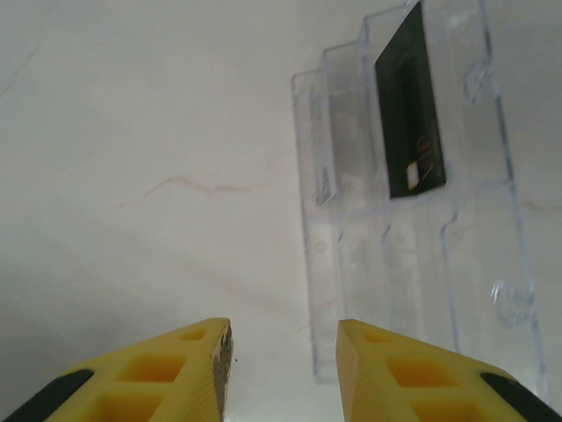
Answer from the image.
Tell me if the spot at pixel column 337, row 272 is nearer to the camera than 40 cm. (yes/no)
Yes.
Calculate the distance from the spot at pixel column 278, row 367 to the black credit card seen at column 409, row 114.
18.7 cm
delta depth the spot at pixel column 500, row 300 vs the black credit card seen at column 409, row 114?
Roughly 4.5 cm farther from the camera.
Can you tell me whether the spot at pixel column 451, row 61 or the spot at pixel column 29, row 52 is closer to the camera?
The spot at pixel column 451, row 61, by the look of it.
